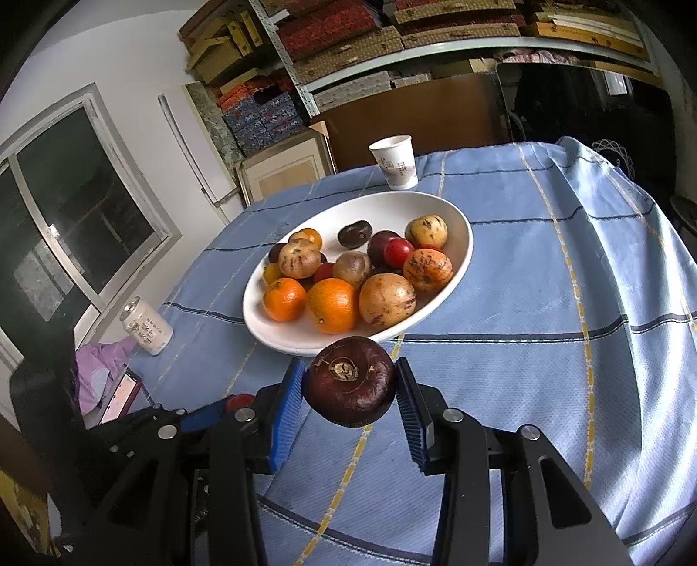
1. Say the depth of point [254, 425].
roughly 74 millimetres
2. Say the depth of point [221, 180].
roughly 1405 millimetres
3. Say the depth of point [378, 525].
roughly 120 millimetres
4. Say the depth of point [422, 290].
roughly 207 millimetres
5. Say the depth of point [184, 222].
roughly 1248 millimetres
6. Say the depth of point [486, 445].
roughly 61 millimetres
